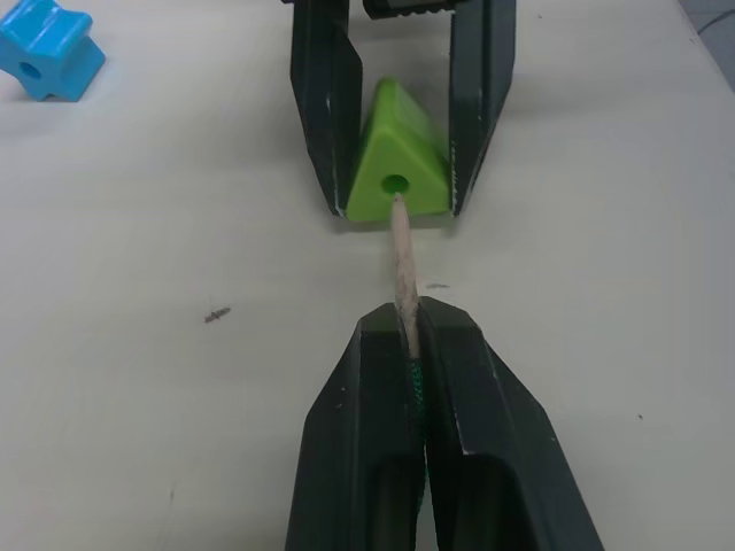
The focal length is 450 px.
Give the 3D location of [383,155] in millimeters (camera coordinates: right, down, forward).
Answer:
(4, -31, 117)

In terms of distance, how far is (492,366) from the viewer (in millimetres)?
69

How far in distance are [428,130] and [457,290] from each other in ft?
0.152

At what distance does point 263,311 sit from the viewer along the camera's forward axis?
0.125 metres

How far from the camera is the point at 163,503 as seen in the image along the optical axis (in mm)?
104

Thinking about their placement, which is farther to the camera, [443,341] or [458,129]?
[458,129]

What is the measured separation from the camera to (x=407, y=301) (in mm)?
105

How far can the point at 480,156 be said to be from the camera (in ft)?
0.381

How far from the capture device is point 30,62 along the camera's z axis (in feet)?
0.553

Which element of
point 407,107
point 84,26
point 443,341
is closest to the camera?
point 443,341

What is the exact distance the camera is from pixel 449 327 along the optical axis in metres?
0.077

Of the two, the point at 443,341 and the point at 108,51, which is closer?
the point at 443,341

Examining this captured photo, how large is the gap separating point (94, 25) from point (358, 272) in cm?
19.4

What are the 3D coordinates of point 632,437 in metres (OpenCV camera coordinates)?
(0.059, 0.037, 0.099)

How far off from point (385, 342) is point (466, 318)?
18mm

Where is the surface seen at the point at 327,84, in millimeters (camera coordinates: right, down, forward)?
(-11, -51, 121)

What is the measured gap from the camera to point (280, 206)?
0.142 meters

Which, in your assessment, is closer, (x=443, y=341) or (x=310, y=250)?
(x=443, y=341)

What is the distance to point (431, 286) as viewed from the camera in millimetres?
123

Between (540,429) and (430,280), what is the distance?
0.064m

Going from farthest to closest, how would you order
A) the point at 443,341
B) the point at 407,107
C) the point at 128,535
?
the point at 407,107, the point at 128,535, the point at 443,341

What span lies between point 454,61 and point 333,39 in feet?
0.114

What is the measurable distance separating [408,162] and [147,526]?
0.352 ft
